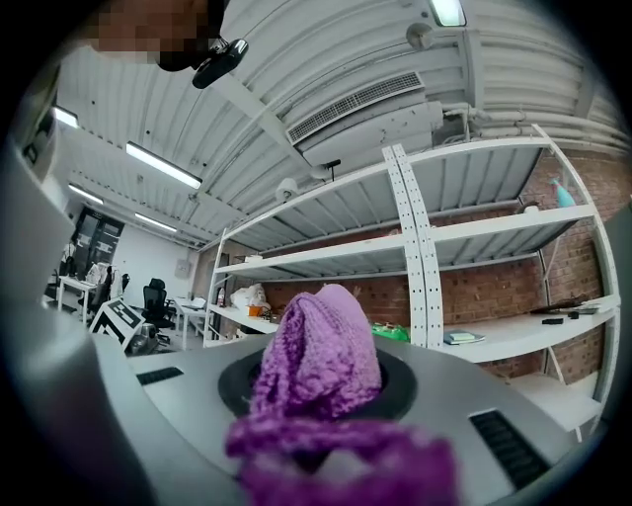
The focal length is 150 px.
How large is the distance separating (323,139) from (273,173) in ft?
3.28

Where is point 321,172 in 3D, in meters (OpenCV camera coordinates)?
(0.015, -0.689, 1.155)

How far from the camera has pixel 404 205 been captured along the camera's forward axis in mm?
562

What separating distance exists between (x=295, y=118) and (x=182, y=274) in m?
5.37

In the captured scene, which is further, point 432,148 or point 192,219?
point 192,219

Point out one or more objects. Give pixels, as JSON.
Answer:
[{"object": "cloth", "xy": [321, 351]}]

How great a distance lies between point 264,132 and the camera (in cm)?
135.4

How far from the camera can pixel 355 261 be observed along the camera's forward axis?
3.005ft

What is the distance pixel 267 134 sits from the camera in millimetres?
1380

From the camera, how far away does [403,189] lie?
0.58 m

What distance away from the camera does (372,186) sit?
841mm

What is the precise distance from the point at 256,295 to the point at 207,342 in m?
0.80

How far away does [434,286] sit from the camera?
0.42 meters

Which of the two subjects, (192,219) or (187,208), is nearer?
(187,208)

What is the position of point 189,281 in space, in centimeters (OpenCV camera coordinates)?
(-430.4, 87.9, 394.1)

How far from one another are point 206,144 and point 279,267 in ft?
6.18

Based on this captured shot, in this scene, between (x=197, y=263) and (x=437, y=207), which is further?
(x=197, y=263)

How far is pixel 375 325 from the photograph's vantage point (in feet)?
1.91
